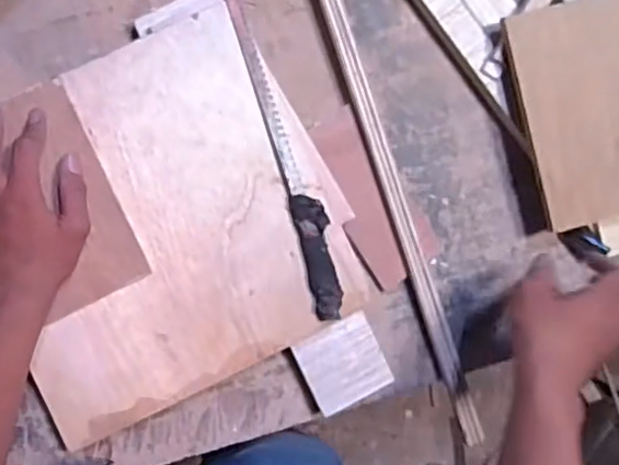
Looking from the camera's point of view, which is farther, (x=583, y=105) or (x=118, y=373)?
(x=583, y=105)

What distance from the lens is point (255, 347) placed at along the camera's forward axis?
569mm

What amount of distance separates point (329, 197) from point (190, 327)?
0.170 meters

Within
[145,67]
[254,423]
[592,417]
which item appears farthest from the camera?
[592,417]

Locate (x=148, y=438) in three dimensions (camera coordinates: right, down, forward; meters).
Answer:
(-0.150, 0.189, 0.582)

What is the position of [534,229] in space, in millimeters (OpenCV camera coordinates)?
(217, -5, 664)

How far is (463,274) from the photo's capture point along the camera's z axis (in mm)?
650

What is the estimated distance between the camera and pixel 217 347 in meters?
0.560

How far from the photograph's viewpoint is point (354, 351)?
0.611 m

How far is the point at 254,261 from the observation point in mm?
561

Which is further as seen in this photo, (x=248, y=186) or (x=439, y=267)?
(x=439, y=267)

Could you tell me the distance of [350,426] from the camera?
4.847ft

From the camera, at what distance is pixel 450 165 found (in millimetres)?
641

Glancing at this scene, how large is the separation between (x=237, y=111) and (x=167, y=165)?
79 millimetres

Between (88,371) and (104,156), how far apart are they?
188mm

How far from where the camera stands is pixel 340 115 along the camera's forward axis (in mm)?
601

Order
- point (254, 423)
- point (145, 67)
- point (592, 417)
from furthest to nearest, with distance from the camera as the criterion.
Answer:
point (592, 417) → point (254, 423) → point (145, 67)

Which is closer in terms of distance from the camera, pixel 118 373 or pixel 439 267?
pixel 118 373

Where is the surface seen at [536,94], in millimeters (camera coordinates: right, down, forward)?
(205, -129, 612)

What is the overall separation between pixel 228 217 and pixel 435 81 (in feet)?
0.801

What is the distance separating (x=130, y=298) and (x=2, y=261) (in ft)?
0.383

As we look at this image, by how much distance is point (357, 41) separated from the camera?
60.7 cm

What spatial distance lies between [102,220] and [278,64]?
0.731ft
